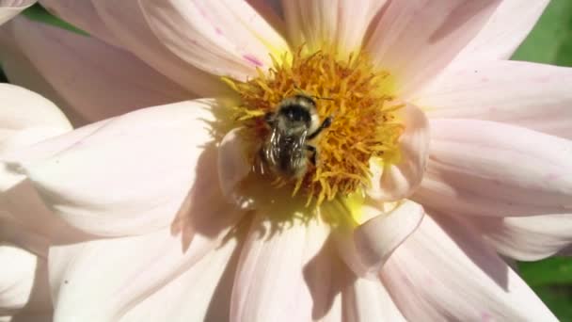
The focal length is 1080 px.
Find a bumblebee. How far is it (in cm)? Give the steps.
Position in the image: (293, 136)
Edges: (280, 175), (305, 95)
Apparent span = √((305 − 280)² + (175 − 95)²) = 84 px
Real span ≈ 1.4 cm
Depth = focal length × real span ÷ apparent span = 1080 × 1.4 ÷ 84 = 18.0 cm
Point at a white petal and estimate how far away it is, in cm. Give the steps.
Position in the image: (131, 170)
Edges: (39, 191), (215, 150)
Apparent span = √((215 − 39)² + (191 − 150)²) = 181 px
Real span ≈ 3.0 cm
Depth = focal length × real span ÷ apparent span = 1080 × 3.0 ÷ 181 = 17.9 cm
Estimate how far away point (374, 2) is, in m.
0.191
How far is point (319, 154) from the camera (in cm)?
18.7
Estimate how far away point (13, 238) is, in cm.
19.0
